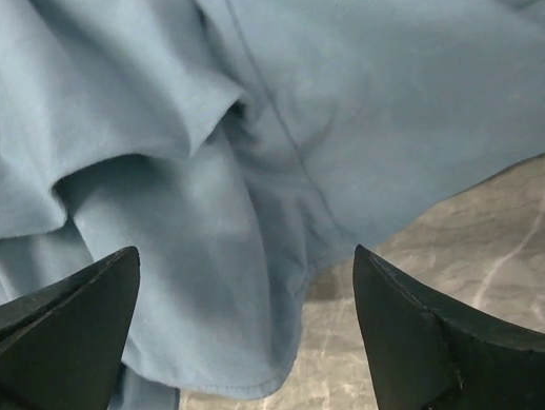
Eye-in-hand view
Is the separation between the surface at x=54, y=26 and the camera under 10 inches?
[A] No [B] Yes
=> [B]
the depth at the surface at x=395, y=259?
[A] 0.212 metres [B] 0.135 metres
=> [A]
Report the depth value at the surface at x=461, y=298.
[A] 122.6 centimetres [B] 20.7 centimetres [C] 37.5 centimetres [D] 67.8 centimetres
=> [B]
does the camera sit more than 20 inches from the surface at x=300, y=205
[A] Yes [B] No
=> [B]
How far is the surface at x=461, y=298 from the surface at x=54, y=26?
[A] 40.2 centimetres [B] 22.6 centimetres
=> [B]
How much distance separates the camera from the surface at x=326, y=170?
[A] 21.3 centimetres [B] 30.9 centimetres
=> [A]
